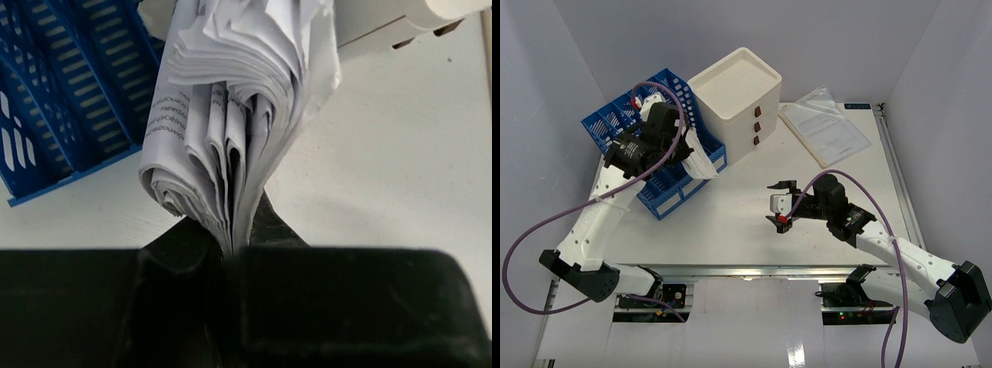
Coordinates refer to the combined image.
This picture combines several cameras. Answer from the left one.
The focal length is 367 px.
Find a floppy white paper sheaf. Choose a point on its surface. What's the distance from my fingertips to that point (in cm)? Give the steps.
Where the fingertips would meet: pixel (240, 190), depth ~ 14.9 cm
Floppy white paper sheaf: pixel (243, 80), depth ~ 9.3 cm
Ahead = object depth - fingertip depth = 9.3 - 14.9 = -5.6 cm
Right of the fingertips ~ 0.3 cm
Down from the fingertips ~ -3.4 cm
Total distance = sqrt(ahead**2 + right**2 + down**2) = sqrt((-5.6)**2 + 0.3**2 + (-3.4)**2) = 6.6 cm
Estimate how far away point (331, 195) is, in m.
0.493
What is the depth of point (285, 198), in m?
0.478
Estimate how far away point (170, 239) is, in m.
0.087
